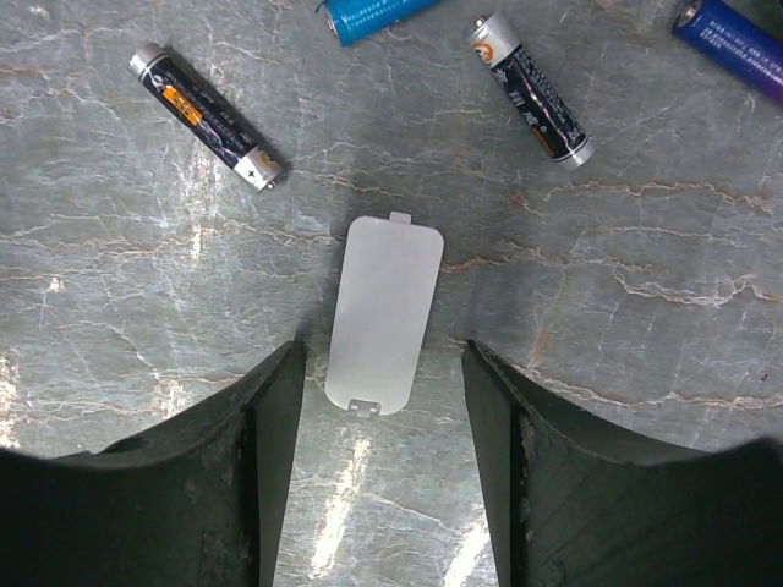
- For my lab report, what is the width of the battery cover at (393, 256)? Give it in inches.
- That'd be about 1.1 inches.
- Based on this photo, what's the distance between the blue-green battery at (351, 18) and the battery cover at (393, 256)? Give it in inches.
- It comes to 2.4 inches.
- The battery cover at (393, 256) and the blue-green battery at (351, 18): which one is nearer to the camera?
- I'd say the blue-green battery.
